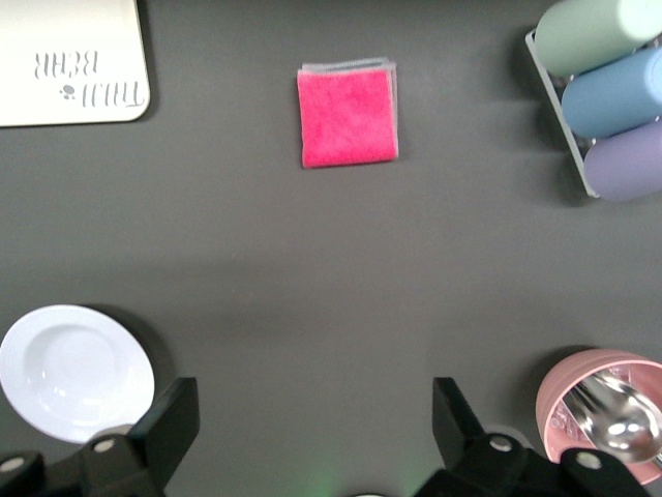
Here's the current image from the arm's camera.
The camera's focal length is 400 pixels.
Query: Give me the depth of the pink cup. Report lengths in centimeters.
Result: 51.4 cm
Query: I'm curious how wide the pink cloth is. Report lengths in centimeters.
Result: 11.6 cm
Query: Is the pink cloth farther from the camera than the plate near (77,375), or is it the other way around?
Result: The plate
